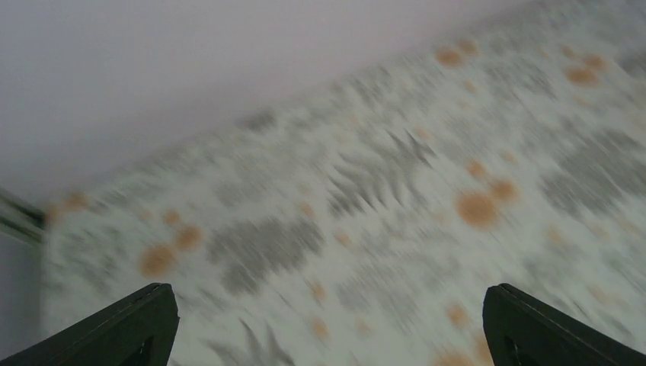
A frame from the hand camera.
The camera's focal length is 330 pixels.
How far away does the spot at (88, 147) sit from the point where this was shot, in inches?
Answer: 15.9 inches.
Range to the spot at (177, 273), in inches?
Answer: 14.1 inches.
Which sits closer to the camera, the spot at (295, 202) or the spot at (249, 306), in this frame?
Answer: The spot at (249, 306).
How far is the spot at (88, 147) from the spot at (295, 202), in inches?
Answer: 10.5 inches.
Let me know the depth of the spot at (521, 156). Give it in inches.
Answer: 15.7 inches.
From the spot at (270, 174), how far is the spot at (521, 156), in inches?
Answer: 12.2 inches.
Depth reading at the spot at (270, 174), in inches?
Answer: 16.5 inches.
